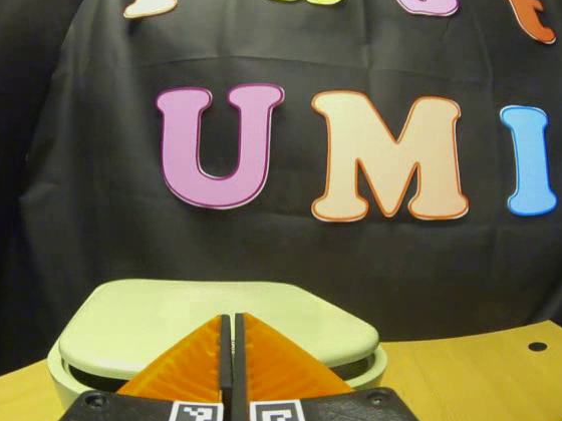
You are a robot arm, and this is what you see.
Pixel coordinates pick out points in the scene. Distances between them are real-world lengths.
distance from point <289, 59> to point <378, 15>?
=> Around 27.9 cm.
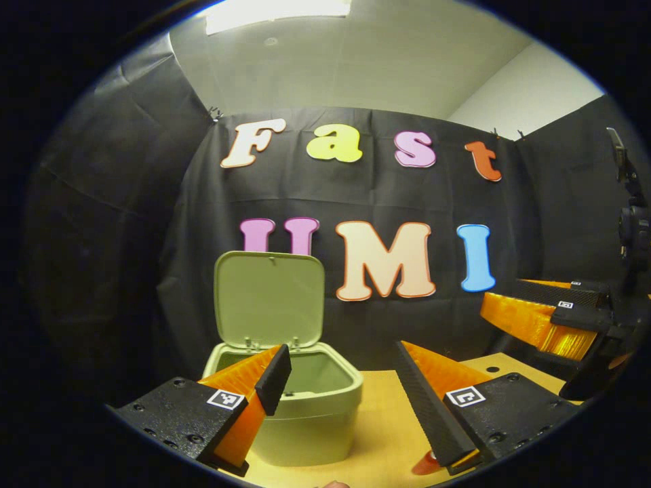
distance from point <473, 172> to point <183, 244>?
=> Around 126.0 cm.
